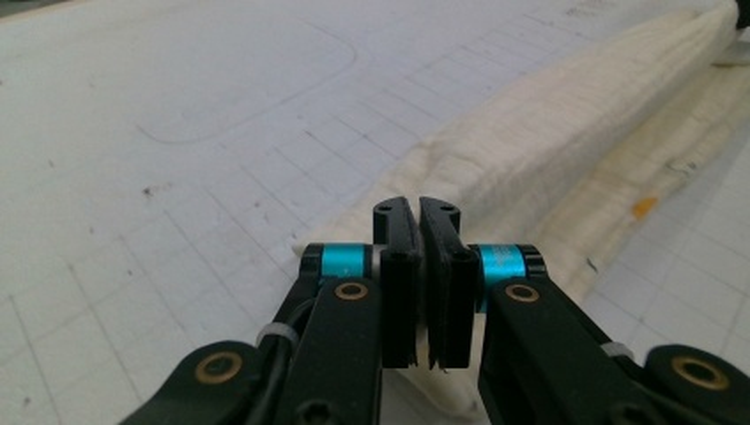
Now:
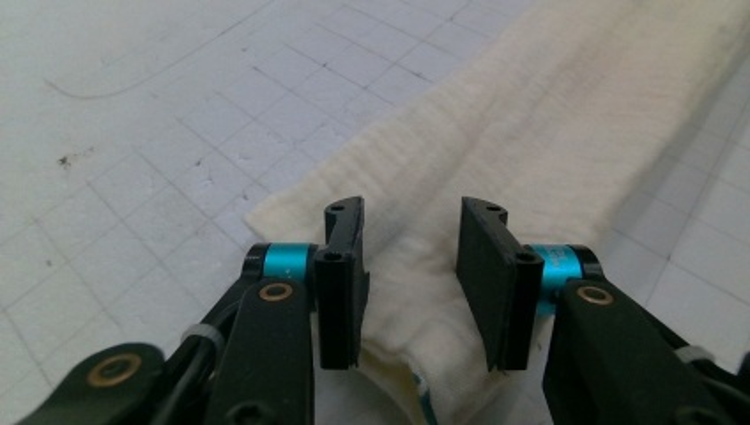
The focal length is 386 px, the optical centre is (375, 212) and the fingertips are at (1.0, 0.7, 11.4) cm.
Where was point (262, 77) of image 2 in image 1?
[313, 140]
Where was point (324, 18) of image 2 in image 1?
[367, 99]
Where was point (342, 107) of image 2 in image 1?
[378, 171]
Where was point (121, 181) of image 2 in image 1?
[192, 213]
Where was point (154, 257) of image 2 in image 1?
[216, 277]
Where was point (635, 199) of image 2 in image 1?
[621, 273]
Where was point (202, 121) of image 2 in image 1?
[262, 171]
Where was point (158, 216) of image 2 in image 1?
[221, 244]
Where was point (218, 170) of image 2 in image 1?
[273, 212]
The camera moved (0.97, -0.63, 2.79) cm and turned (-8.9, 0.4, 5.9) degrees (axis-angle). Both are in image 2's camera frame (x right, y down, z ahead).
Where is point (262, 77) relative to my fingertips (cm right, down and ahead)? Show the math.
In image 1: (313, 140)
Lens distortion: small
With the camera's turn undone = (313, 140) rotated by (8.9, -0.4, -5.9) degrees = (297, 83)
Parallax in x = 297 - 262 = 35 px
Pixels from centre = 297 - 375 = -78 px
Depth = (focal length * move right - pixels from centre * move ahead) / parallax = (386 * 0.97 - (-78) * 2.79) / 35 = (374.42 - (-217.62)) / 35 = 592.04 / 35 = 16.9 cm
Right of the camera = (x - centre x) * depth / focal length = (262 - 375) * 16.9 / 386 = -4.9 cm
Down from the camera = (y - centre y) * depth / focal length = (77 - 212) * 16.9 / 386 = -5.9 cm
Offset = (right, down, depth) - fingertips = (-4.9, -5.9, 16.9) - (1.0, 0.7, 11.4) = (-5.9, -6.6, 5.5) cm
Between the fingers? no
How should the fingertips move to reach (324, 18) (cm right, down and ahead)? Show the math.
In image 1: (367, 99)
Lens distortion: small
With the camera's turn undone = (367, 99) rotated by (8.9, -0.4, -5.9) degrees = (348, 32)
Parallax in x = 348 - 324 = 24 px
Pixels from centre = 348 - 375 = -27 px
Depth = (focal length * move right - pixels from centre * move ahead) / parallax = (386 * 0.97 - (-27) * 2.79) / 24 = (374.42 - (-75.33)) / 24 = 449.75 / 24 = 18.7 cm
Right of the camera = (x - centre x) * depth / focal length = (324 - 375) * 18.7 / 386 = -2.5 cm
Down from the camera = (y - centre y) * depth / focal length = (18 - 212) * 18.7 / 386 = -9.4 cm
Offset = (right, down, depth) - fingertips = (-2.5, -9.4, 18.7) - (1.0, 0.7, 11.4) = (-3.5, -10.1, 7.3) cm
Between the fingers? no
